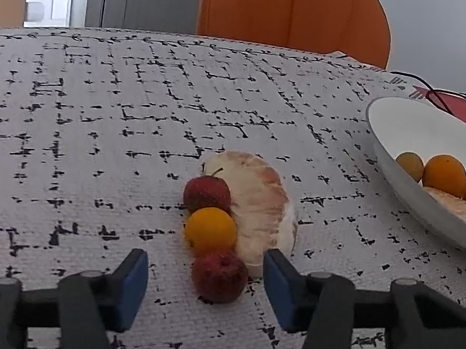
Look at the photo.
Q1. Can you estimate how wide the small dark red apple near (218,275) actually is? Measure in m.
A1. 0.025 m

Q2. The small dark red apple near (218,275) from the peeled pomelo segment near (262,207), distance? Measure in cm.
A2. 5.7 cm

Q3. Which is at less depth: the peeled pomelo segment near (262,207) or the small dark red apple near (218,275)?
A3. the small dark red apple

